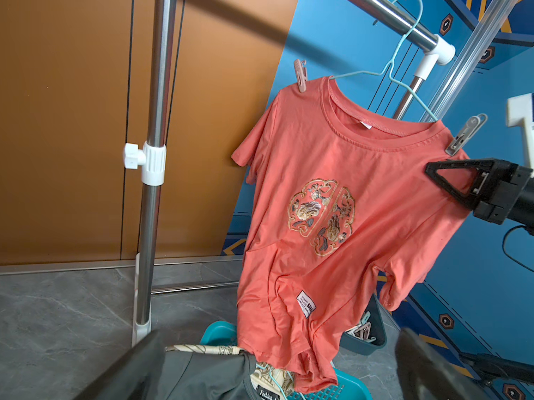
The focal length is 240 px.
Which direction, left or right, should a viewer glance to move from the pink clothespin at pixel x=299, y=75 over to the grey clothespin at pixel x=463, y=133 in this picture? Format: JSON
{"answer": "right"}
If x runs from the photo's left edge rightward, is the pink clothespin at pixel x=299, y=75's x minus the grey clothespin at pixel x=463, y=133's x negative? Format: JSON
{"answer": "yes"}
